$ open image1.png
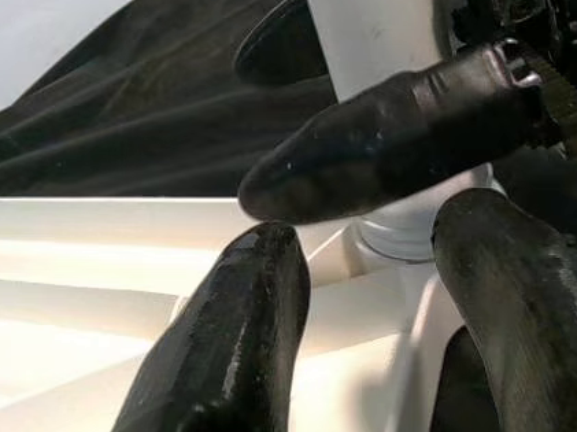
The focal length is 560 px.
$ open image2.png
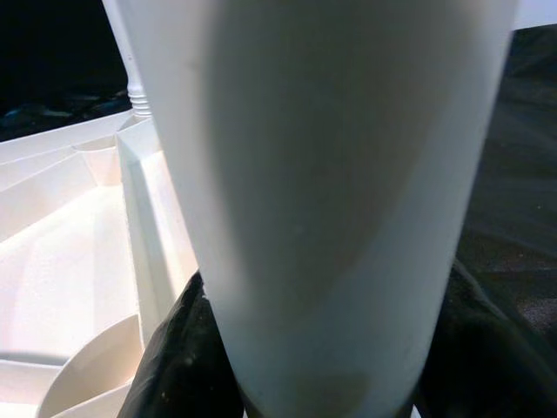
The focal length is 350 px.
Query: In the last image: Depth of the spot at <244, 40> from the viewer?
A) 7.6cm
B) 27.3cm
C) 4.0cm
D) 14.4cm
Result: C
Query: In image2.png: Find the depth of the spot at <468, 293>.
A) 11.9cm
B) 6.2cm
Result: B
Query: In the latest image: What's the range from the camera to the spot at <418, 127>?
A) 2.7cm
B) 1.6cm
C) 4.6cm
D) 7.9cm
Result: C
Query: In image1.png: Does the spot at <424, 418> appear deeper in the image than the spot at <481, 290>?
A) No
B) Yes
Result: B
